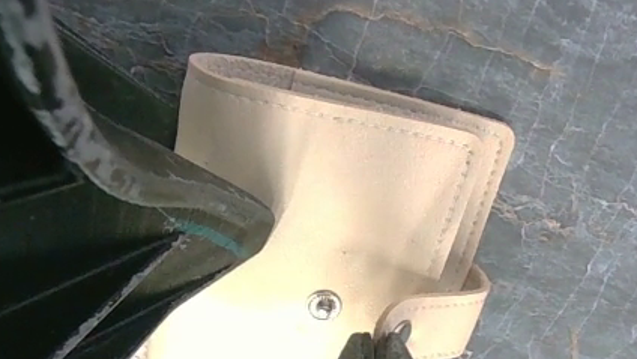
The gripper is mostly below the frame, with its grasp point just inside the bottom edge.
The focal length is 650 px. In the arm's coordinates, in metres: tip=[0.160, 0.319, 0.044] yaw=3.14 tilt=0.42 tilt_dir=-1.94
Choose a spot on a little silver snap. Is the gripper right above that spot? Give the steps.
Little silver snap: pixel (322, 307)
Where the gripper would land: (365, 306)
Offset right in the picture ~ -0.011 m
Offset up in the picture ~ 0.000 m
Picture right, in the arm's axes = (cos(yaw), sin(yaw)) = (cos(3.14), sin(3.14)) = (-1.000, 0.002)
Picture up, in the arm's axes = (-sin(yaw), cos(yaw)) = (-0.002, -1.000)
Move = offset right * picture right + offset up * picture up = -0.011 * (-1.000, 0.002) + 0.000 * (-0.002, -1.000) = (0.011, 0.000) m
Target = tip + move = (0.160, 0.319) + (0.011, 0.000) = (0.171, 0.319) m
Distance to move = sqrt(0.011**2 + 0.000**2) = 0.011 m
Lined up (within 0.02 m)? 0.011 < 0.02, so yes
